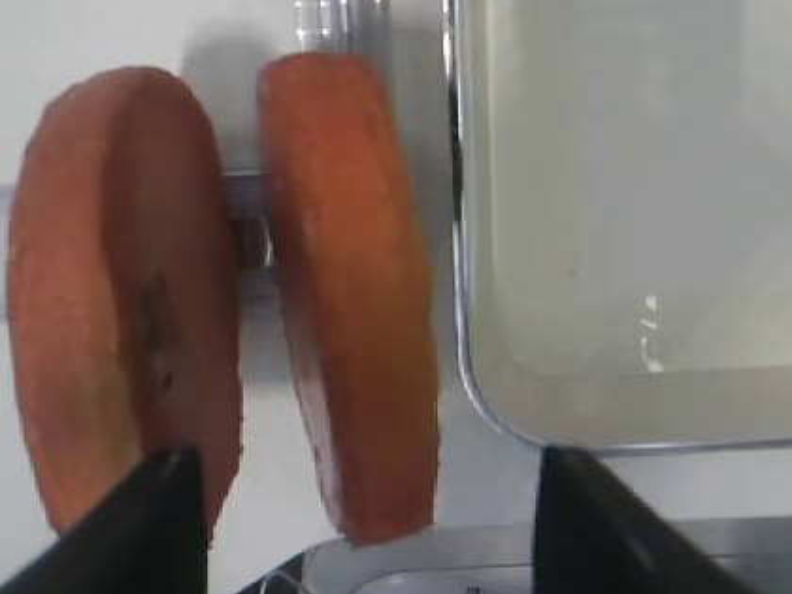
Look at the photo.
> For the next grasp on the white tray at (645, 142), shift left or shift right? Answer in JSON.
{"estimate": "right"}
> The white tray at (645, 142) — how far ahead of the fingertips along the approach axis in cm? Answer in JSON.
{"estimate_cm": 11.7}
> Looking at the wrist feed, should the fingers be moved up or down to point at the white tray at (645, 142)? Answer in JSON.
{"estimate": "up"}
